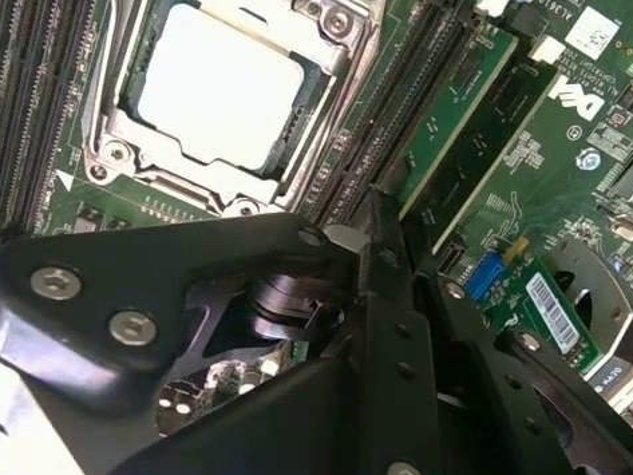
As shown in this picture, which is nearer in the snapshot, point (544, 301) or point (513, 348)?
point (513, 348)

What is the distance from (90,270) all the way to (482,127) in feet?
0.407

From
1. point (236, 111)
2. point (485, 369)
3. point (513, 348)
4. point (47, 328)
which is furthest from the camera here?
point (236, 111)

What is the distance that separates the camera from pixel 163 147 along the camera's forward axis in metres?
0.177

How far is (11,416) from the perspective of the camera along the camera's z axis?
7.5 centimetres

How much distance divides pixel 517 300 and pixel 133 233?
130mm

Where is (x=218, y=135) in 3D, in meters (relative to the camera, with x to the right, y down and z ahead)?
(-0.031, -0.033, 0.174)

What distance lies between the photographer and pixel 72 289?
0.076 metres

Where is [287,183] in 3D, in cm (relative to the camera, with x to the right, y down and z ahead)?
(-1.0, -1.8, 18.5)

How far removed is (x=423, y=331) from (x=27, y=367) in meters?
0.064

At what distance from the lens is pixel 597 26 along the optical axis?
6.27 inches

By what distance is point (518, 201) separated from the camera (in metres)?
0.188

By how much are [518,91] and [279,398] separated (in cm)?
11.6

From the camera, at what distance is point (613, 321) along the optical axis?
13.5cm

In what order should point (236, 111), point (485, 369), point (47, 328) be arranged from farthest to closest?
point (236, 111) → point (485, 369) → point (47, 328)

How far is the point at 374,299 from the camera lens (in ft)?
0.332

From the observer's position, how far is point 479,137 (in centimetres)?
16.2

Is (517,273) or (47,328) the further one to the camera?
(517,273)

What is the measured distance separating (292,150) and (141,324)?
0.364ft

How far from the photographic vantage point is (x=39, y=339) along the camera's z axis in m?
0.069

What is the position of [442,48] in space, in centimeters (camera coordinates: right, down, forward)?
(3.9, -5.8, 16.3)

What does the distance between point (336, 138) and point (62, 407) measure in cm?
12.7

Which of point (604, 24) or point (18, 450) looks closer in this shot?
point (18, 450)
